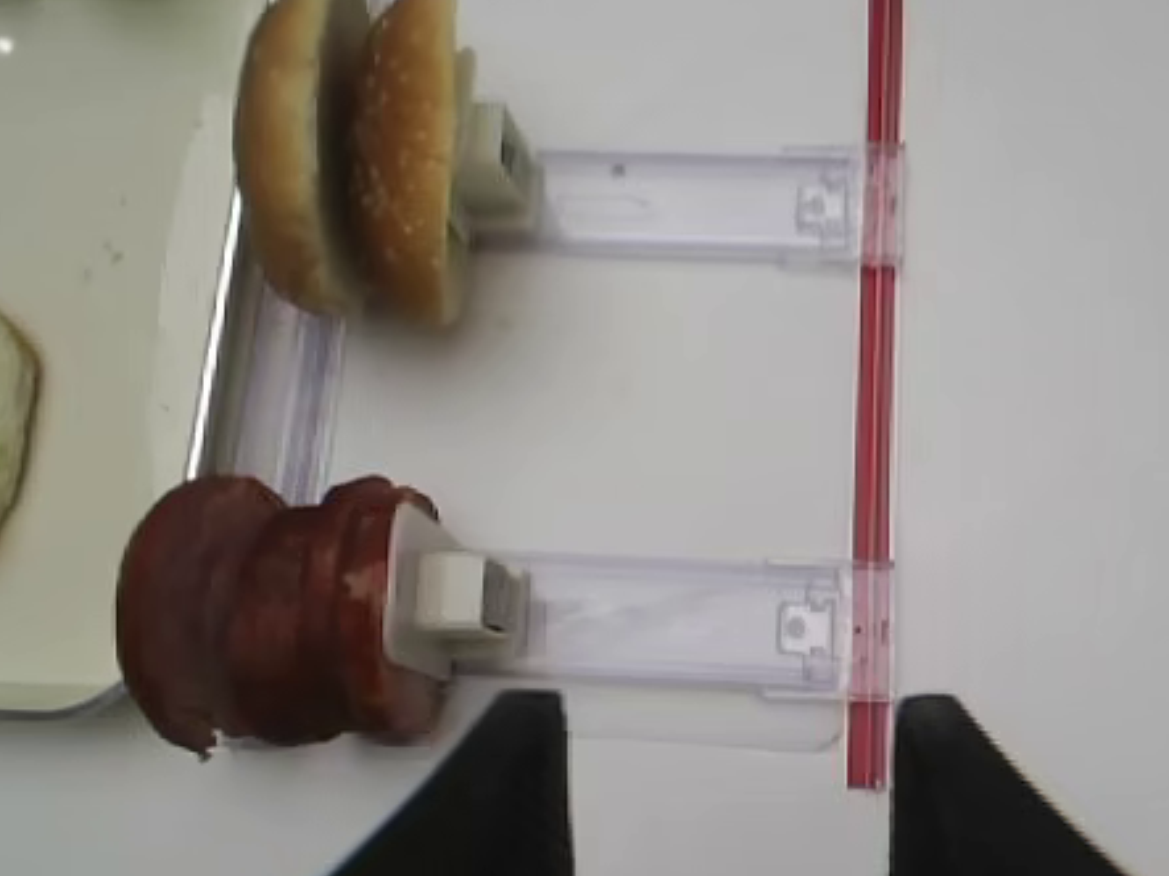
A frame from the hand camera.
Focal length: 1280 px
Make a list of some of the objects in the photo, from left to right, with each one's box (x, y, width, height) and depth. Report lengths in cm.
- clear plastic rail: [385, 509, 488, 193]; 35.0 cm
- clear plastic rail: [454, 103, 446, 166]; 38.6 cm

